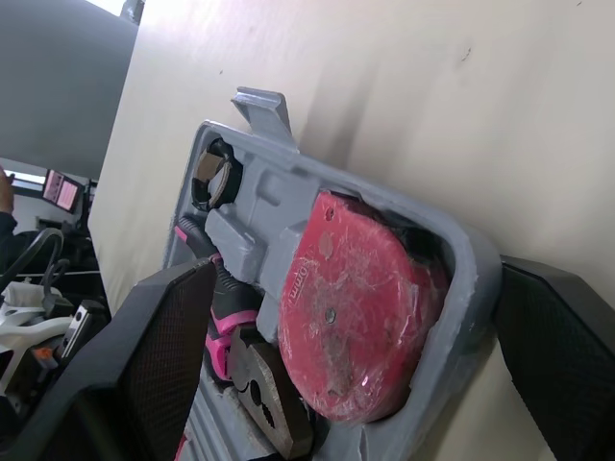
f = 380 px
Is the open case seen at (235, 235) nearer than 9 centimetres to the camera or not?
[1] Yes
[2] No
[2] No
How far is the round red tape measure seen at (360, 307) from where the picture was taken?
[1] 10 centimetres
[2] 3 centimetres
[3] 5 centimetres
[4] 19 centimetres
[1] 10 centimetres
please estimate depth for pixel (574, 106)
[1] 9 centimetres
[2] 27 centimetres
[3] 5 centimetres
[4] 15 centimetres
[1] 9 centimetres
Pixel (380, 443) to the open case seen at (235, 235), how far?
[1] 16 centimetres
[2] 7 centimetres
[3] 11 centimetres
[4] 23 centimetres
[3] 11 centimetres
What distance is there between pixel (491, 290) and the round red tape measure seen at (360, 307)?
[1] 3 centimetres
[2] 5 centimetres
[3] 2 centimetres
[1] 3 centimetres
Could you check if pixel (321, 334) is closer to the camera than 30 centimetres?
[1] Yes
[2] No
[1] Yes
